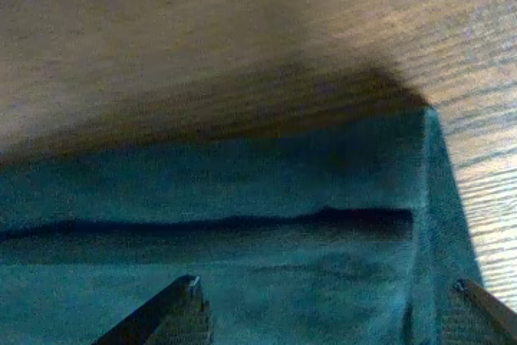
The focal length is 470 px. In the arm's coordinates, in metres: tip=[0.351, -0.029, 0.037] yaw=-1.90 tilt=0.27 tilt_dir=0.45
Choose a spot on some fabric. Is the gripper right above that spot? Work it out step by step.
Fabric: pixel (300, 197)
Going straight down, the gripper lands at: (347, 227)
Error right in the picture: about -0.014 m
Error up in the picture: about 0.007 m
Picture right, in the arm's axes = (cos(yaw), sin(yaw)) = (cos(-1.90), sin(-1.90)) = (-0.323, -0.946)
Picture up, in the arm's axes = (-sin(yaw), cos(yaw)) = (0.946, -0.323)
Move = error right * picture right + error up * picture up = -0.014 * (-0.323, -0.946) + 0.007 * (0.946, -0.323) = (0.011, 0.011) m
Goal = tip + move = (0.351, -0.029) + (0.011, 0.011) = (0.362, -0.018) m
Distance to move = sqrt(0.011^2 + 0.011^2) = 0.016 m
Lined up (within 0.02 m)? 0.016 < 0.02, so yes
